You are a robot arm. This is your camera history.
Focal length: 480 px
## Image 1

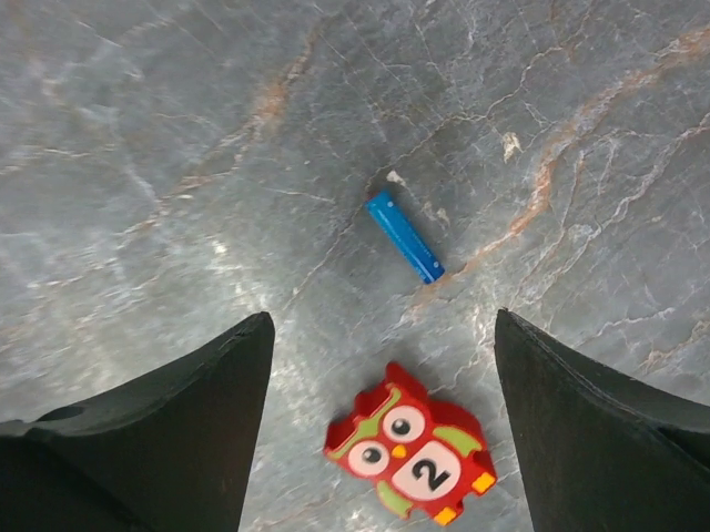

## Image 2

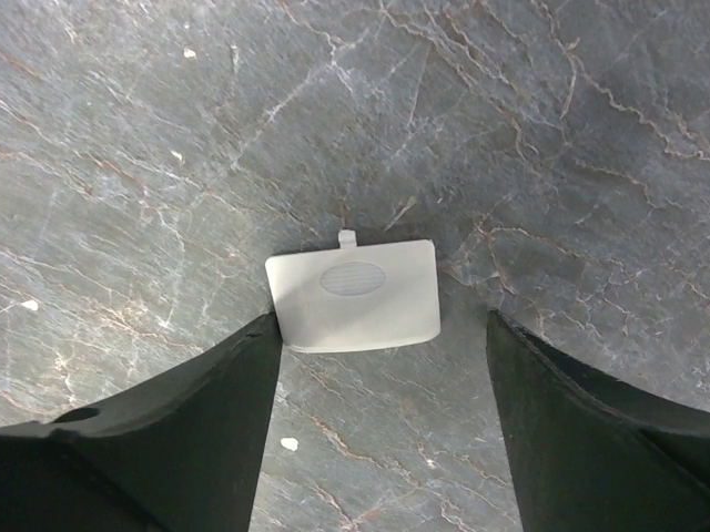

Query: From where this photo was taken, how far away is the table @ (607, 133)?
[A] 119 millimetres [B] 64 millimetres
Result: A
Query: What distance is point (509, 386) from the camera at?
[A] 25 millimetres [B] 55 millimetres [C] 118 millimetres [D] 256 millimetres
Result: C
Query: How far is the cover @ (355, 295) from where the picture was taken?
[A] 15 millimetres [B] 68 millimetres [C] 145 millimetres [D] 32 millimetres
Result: C
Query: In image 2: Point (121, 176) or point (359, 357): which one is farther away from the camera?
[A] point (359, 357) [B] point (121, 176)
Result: A
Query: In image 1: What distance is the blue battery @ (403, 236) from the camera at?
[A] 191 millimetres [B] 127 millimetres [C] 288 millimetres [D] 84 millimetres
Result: A
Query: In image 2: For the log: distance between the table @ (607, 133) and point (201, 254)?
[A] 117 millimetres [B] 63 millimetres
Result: A
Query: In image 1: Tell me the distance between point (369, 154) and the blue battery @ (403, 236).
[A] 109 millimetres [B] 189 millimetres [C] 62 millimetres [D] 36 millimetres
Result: D
